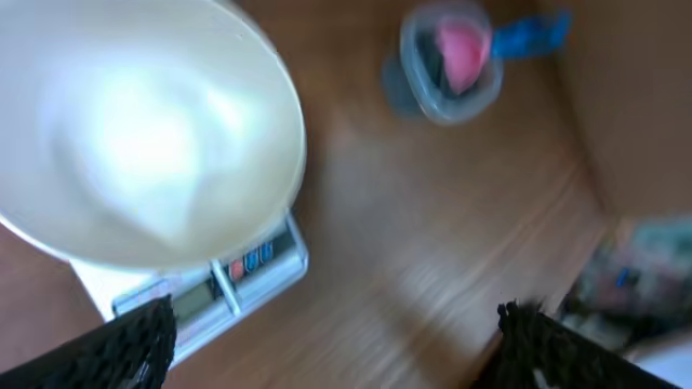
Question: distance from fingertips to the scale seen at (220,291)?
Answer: about 8.0 in

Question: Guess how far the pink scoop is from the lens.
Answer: about 16.2 in

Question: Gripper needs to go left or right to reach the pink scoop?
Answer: right

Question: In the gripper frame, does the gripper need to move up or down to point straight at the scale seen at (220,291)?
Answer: down

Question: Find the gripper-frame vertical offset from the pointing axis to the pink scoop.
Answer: 2.3 in up

